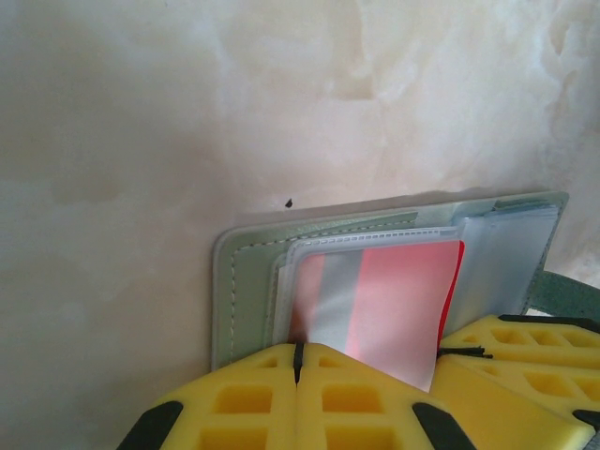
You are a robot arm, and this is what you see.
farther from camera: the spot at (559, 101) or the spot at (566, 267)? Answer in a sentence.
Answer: That's the spot at (566, 267).
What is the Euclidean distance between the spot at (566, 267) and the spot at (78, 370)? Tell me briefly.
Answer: Just about 24.6 cm.
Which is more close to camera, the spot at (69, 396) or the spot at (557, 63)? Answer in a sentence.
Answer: The spot at (69, 396) is nearer the lens.
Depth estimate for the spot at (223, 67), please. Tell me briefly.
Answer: 6.2 cm, roughly.
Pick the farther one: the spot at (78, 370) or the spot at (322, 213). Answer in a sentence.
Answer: The spot at (322, 213) is further away.
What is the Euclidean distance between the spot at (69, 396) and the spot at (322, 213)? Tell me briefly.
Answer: Looks like 6.2 cm.
